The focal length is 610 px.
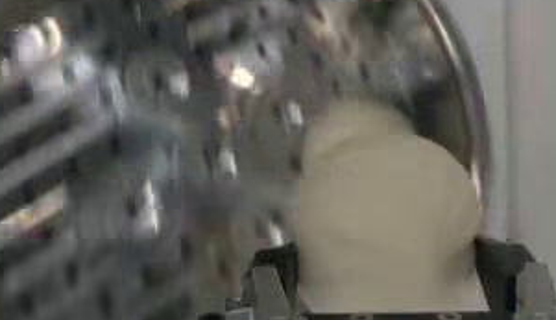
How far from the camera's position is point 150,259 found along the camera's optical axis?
347mm

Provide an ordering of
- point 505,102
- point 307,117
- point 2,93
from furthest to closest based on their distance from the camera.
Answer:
point 505,102 > point 307,117 > point 2,93

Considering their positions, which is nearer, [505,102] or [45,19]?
[45,19]

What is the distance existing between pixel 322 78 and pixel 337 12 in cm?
4.4

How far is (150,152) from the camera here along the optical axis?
357 mm

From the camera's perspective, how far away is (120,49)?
364mm

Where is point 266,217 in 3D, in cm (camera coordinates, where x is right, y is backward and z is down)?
(-0.5, -36.7, 3.3)

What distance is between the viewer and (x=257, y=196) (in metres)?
0.367

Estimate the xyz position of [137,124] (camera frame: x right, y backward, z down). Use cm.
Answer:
(-7.8, -35.8, -2.0)

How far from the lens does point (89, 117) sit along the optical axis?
0.352 meters

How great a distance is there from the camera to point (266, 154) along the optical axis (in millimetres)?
374

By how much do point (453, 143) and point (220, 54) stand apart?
152mm

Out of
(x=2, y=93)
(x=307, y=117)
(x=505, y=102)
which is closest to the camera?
(x=2, y=93)

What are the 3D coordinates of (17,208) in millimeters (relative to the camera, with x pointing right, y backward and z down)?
(-132, -334, 24)

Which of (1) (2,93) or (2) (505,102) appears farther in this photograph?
(2) (505,102)

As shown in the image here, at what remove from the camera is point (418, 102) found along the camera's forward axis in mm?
378

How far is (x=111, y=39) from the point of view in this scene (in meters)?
0.363

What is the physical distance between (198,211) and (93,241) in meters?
0.056

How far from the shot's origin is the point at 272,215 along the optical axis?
36.8cm

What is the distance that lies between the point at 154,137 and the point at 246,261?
0.088 meters

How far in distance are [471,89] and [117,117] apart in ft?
0.678
